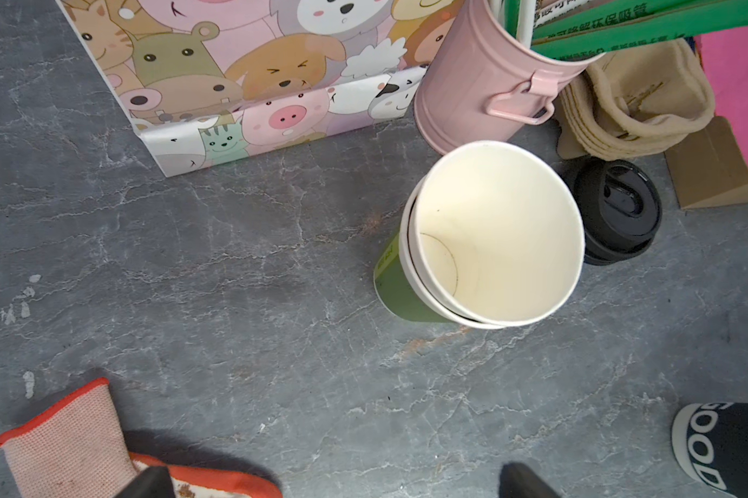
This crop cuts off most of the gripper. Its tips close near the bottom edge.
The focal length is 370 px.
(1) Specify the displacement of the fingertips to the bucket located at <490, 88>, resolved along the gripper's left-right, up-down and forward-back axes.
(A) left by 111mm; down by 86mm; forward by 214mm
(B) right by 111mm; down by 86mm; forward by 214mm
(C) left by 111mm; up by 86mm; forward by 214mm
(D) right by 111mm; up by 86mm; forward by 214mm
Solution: D
